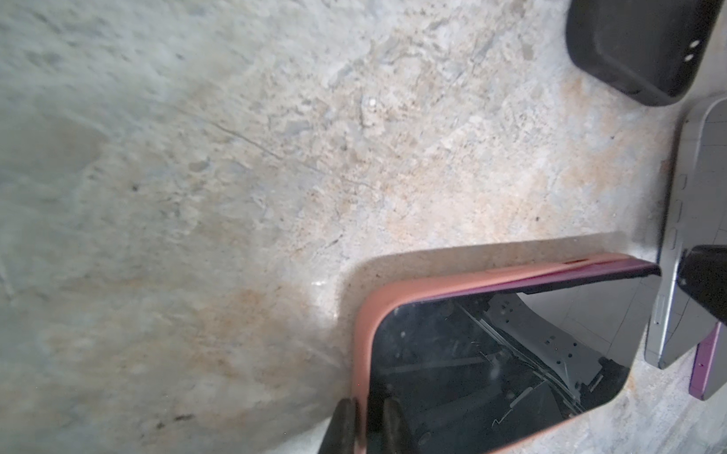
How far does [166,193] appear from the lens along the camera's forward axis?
0.224ft

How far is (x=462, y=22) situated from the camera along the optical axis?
0.304ft

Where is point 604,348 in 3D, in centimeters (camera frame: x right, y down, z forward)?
(11.1, 5.2, 13.5)

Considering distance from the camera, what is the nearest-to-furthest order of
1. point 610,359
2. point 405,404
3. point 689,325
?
point 405,404
point 610,359
point 689,325

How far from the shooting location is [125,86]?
0.06 m

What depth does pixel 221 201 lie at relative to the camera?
73 mm

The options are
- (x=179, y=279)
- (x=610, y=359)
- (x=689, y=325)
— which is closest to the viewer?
(x=179, y=279)

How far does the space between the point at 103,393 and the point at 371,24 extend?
0.11 m

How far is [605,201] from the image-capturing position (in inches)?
5.43

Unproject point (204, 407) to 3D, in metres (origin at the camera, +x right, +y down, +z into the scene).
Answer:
(-0.044, 0.047, 0.079)

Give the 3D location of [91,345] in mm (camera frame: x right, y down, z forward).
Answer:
(-63, 26, 67)

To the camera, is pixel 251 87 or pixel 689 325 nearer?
pixel 251 87

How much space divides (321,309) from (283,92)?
0.06m

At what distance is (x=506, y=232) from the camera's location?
0.379 feet

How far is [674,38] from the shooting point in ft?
0.43

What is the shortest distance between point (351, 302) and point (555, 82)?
0.345 feet

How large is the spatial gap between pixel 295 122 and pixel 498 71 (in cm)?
7.0

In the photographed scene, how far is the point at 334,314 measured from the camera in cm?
9.1

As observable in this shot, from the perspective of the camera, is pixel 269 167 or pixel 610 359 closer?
pixel 269 167

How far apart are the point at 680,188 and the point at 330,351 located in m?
0.19

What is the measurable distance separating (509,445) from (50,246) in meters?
0.16

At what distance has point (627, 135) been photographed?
0.14 m

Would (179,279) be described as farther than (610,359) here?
No
